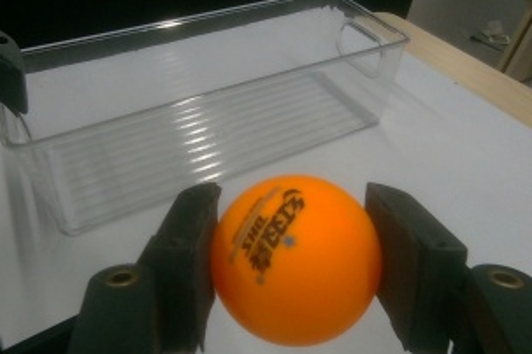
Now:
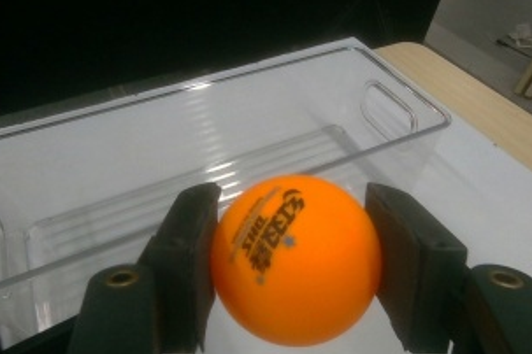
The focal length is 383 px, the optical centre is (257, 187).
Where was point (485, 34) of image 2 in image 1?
[459, 31]
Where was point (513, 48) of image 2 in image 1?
[487, 44]
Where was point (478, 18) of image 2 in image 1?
[452, 17]
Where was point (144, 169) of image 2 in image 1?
[149, 98]
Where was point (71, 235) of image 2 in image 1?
[86, 152]
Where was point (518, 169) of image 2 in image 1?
[476, 100]
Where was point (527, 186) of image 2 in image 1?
[483, 112]
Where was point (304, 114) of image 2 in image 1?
[288, 56]
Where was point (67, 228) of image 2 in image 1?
[82, 148]
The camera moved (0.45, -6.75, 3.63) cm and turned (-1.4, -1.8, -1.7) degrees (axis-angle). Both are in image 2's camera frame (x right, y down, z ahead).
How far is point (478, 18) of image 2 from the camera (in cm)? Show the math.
In image 1: (452, 17)
Lens distortion: small
Without the rotation = (452, 17) rotated by (1.4, 1.8, 1.7) degrees = (475, 9)
Shift in y = 9 - 18 = -9 px, too small to triangulate
Depth ≈ 200.8 cm
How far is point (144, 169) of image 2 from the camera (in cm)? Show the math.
In image 1: (149, 98)
Lens distortion: small
Without the rotation = (149, 98) rotated by (1.4, 1.8, 1.7) degrees = (164, 86)
Shift in y = 86 - 169 = -83 px
Pixels from centre = 86 - 187 = -101 px
Depth = (focal length · move down - pixels from centre · move ahead) / shift = (383 · (-6.75) - (-101) · 3.63) / (-83) = (-2585.25 - (-366.63)) / (-83) = -2218.62 / (-83) = 26.7 cm
